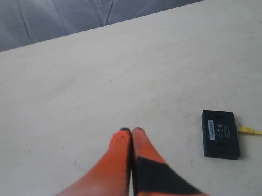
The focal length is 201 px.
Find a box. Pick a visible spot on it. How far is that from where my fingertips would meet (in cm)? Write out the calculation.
Where the fingertips would meet: pixel (133, 142), depth ≈ 12.0 cm
Box: pixel (221, 133), depth ≈ 35.2 cm
Ahead = object depth − fingertip depth = 35.2 − 12.0 = 23.2 cm
Right of the fingertips ≈ 15.5 cm
Down from the fingertips ≈ 4.6 cm
Total distance = √(ahead² + right² + down²) = √(23.2² + 15.5² + 4.6²) = 28.3 cm
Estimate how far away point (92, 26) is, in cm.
77.6
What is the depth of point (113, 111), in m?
0.43
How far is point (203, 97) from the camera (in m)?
0.43
